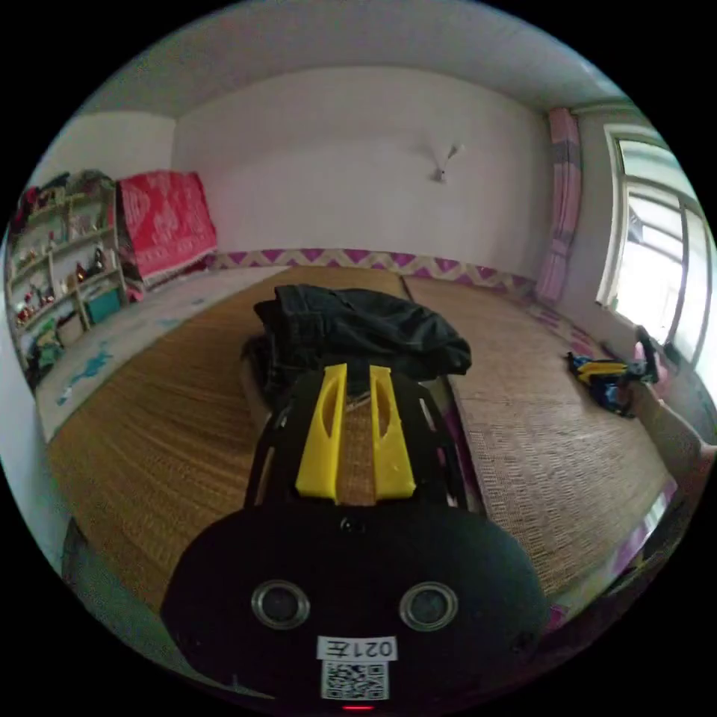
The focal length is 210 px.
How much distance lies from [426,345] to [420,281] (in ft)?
4.663

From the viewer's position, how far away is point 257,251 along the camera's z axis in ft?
5.933

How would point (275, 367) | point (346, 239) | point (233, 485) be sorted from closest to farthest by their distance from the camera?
point (233, 485) → point (275, 367) → point (346, 239)

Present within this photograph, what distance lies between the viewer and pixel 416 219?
1591 millimetres

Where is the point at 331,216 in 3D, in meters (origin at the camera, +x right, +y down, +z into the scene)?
(-0.276, -1.347, 1.626)

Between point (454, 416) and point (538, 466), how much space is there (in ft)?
0.883

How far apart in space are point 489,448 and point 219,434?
2.131 ft

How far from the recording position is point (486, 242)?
5.313 feet

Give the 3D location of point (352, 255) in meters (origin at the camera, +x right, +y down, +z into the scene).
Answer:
(-0.090, -1.043, 1.835)

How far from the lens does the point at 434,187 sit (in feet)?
4.561

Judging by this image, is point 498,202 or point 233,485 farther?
point 498,202

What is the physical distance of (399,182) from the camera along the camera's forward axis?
1403 mm

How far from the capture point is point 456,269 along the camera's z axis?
1.828 metres

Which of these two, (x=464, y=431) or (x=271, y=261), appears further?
(x=271, y=261)

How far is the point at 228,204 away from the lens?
149.1cm

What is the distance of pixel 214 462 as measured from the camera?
1.183 ft

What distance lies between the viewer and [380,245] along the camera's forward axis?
176.6 cm

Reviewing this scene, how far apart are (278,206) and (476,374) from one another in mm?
2118

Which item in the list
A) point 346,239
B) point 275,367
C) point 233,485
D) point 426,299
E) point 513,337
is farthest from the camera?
point 346,239

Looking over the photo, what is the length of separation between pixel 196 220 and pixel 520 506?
2.780 meters

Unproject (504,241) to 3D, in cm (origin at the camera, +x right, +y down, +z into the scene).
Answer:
(141.3, -122.1, 157.8)

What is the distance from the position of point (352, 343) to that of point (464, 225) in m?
1.934

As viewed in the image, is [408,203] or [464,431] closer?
[464,431]
